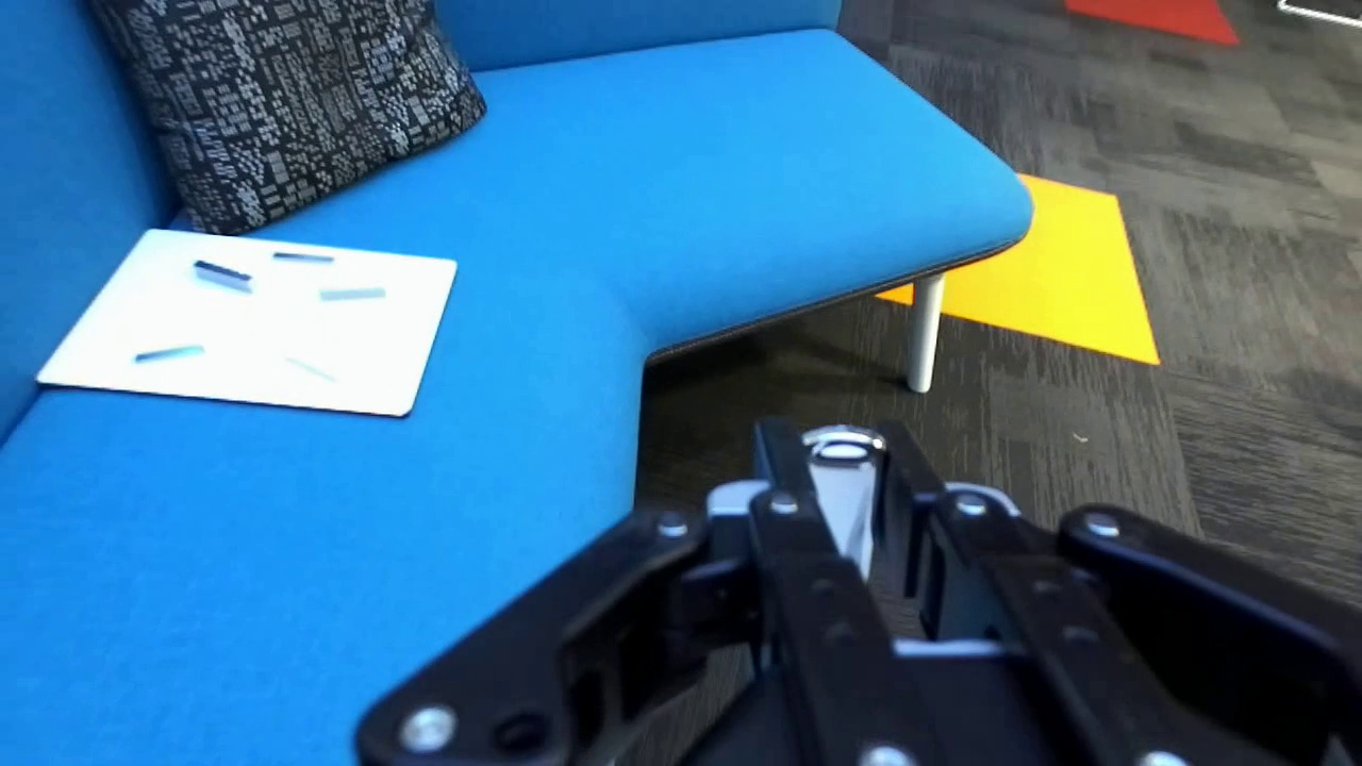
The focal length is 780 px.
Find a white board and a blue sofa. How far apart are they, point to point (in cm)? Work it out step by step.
White board: pixel (278, 320), depth ≈ 69.3 cm
Blue sofa: pixel (511, 480), depth ≈ 63.9 cm
Offset in the image plane ≈ 25.7 cm
Depth offset = 69.3 − 63.9 = 5.4 cm
Total distance = √(offset in the image plane² + depth offset²) = √(25.7² + 5.4²) = 26.3 cm
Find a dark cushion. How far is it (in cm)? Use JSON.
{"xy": [288, 97], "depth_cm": 75.5}
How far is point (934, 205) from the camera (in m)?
0.97
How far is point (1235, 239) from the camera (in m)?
1.76
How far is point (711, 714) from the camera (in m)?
1.03
